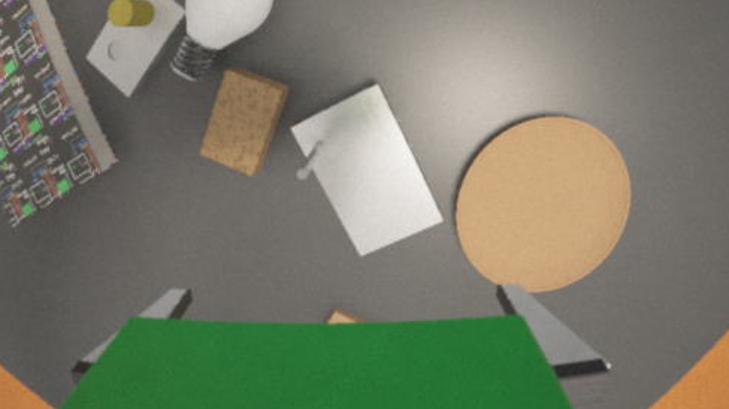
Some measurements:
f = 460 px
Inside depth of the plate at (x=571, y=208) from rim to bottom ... 8 mm
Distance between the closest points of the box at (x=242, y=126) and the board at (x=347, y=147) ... 12 mm
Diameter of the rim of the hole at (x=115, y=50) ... 15 mm
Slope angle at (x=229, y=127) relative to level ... 0 degrees
